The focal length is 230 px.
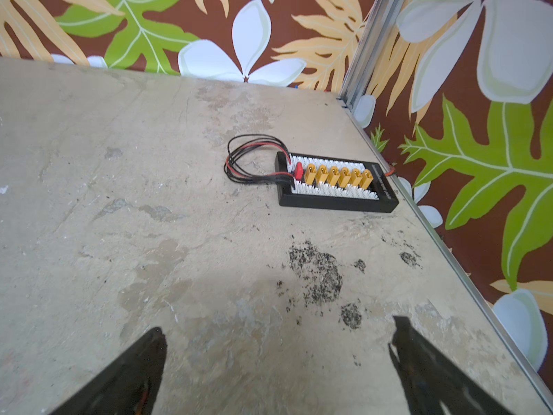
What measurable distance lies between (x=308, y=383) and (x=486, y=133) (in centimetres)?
32.8

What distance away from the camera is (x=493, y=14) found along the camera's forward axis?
0.880 ft

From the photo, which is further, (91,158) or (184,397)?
(91,158)

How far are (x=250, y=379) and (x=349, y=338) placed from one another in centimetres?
8.1

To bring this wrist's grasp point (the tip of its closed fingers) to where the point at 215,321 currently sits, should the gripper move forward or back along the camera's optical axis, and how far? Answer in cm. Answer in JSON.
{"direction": "forward", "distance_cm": 7.7}

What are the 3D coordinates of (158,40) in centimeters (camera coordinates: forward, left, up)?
(37.3, 18.8, 24.8)

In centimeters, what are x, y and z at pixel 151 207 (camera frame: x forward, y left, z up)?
(21.8, 11.7, 0.0)

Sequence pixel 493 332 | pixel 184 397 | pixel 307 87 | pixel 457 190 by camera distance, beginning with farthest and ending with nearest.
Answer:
pixel 307 87, pixel 457 190, pixel 493 332, pixel 184 397

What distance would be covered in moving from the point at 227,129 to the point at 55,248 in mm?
212

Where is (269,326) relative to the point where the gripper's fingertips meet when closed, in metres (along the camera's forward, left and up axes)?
(0.082, 0.007, -0.034)

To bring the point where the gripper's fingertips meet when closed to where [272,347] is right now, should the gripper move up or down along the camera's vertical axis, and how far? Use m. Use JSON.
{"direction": "down", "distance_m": 0.044}

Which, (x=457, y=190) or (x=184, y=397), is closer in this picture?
(x=184, y=397)

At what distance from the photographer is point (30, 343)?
144 millimetres

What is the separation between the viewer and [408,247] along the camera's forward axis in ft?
0.834

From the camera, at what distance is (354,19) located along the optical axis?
1.368 ft

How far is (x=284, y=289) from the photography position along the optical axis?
0.197 m

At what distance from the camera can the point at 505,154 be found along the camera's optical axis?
0.860 ft

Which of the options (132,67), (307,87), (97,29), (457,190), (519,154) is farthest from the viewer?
(307,87)

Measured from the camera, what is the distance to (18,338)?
0.473ft

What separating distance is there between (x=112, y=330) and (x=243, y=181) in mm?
157

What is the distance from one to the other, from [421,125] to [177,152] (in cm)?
36.3

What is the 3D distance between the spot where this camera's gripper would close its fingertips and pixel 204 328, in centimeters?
9.5

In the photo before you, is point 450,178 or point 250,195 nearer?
point 250,195

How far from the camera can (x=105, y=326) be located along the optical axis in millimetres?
156

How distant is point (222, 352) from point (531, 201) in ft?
1.092

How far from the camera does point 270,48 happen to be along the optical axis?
1.370ft

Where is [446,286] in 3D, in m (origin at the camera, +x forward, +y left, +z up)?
(0.233, -0.171, -0.074)
